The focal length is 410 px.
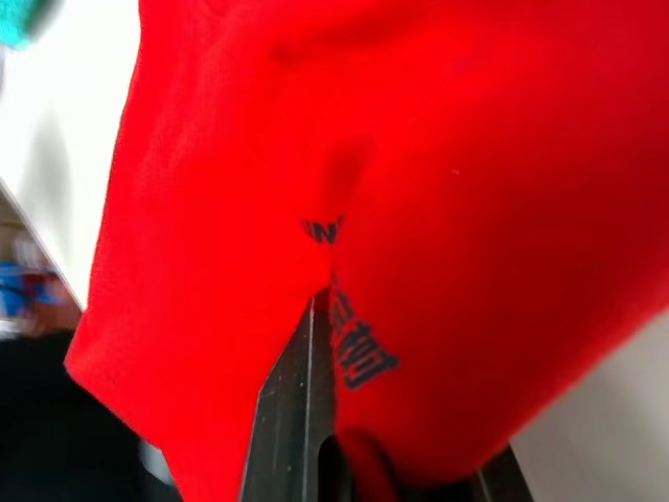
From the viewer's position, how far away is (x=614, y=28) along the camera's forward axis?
72 millimetres

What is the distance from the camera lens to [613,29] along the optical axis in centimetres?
7.2

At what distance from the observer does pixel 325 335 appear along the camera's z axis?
0.225ft

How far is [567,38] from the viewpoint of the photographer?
7.2 centimetres

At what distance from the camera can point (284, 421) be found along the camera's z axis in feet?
0.194

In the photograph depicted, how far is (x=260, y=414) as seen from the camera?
63 millimetres
